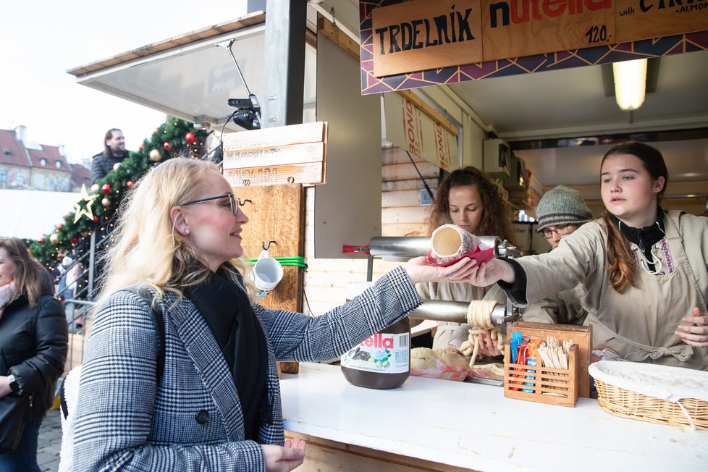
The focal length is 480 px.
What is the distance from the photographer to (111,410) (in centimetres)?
100

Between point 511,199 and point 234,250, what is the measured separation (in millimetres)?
5321

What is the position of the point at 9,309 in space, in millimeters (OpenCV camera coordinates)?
(-2146, 458, 3018)

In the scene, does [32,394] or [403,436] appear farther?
[32,394]

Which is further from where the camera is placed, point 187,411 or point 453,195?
point 453,195

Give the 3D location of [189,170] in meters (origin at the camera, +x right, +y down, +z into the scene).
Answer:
(-0.47, -0.19, 1.38)

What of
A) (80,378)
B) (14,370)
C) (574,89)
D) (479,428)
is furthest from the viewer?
(574,89)

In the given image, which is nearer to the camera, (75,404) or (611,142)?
(75,404)

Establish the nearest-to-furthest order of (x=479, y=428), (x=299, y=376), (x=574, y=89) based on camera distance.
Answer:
1. (x=479, y=428)
2. (x=299, y=376)
3. (x=574, y=89)

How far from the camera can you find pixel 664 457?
111cm

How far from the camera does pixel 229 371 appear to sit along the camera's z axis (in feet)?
3.85

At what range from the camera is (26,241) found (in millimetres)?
5758

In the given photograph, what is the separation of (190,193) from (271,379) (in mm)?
558

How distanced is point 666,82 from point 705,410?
12.8 feet

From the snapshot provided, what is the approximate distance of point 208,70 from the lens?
10.7 ft

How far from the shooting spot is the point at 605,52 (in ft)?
6.42

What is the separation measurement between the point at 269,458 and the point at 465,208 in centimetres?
200

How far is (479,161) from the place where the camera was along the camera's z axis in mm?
5383

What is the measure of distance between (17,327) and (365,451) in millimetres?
2597

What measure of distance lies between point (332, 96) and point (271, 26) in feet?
2.02

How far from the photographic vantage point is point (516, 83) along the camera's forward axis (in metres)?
4.24

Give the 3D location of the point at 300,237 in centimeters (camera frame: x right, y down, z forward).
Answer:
(-22, 1, 204)

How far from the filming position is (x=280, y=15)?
2240 millimetres
